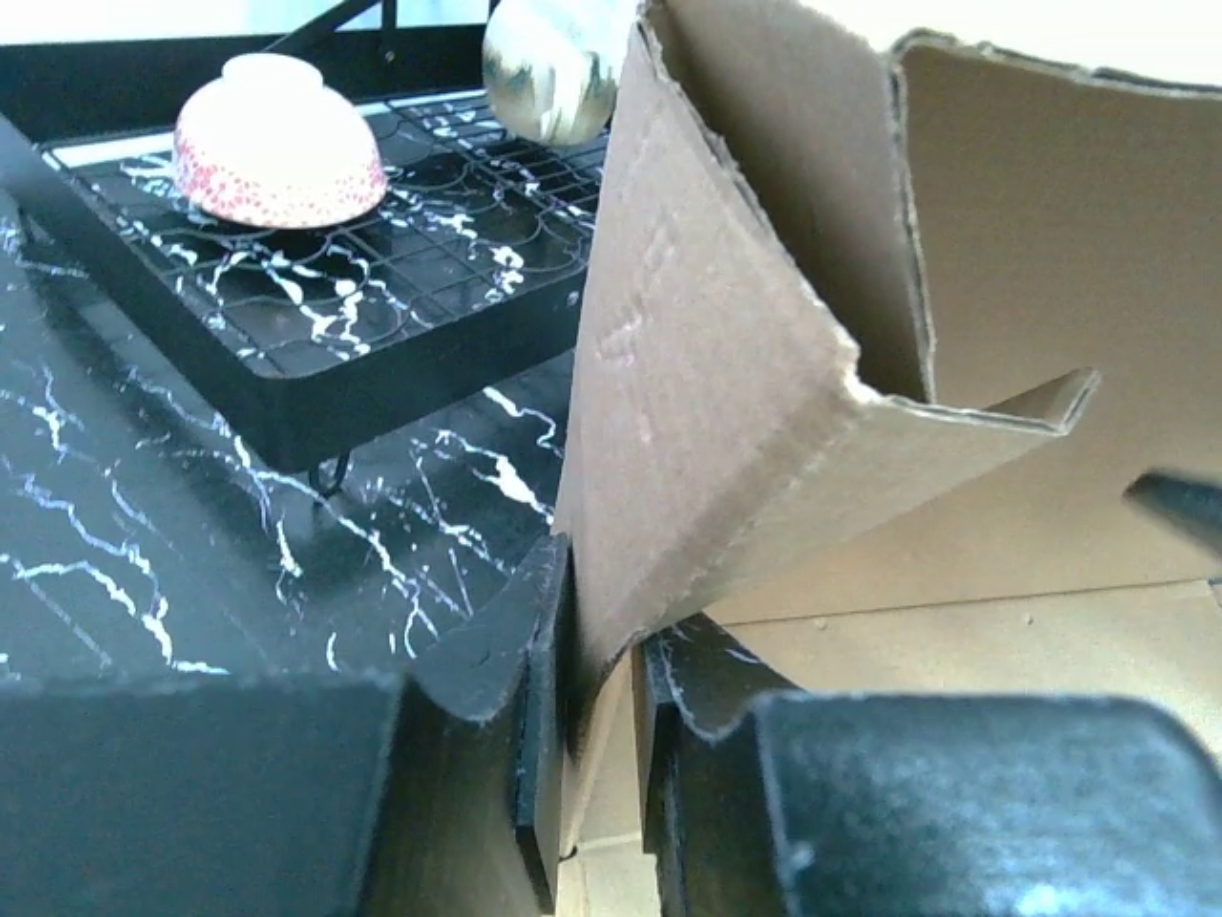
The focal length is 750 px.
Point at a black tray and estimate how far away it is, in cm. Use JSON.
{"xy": [325, 339], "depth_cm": 38.2}
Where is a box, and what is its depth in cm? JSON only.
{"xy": [770, 467], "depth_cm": 6.8}
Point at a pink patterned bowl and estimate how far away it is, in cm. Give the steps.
Pixel: (273, 151)
Edge pixels: (280, 56), (280, 228)
Size in pixels = 228 - 56 = 172 px
Physical size ≈ 9.4 cm
Distance from the camera = focal length × physical size / size in pixels = 750 × 9.4 / 172 = 41.0 cm
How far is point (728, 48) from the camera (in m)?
0.07
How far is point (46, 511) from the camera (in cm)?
27.9
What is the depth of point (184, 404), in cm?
33.0
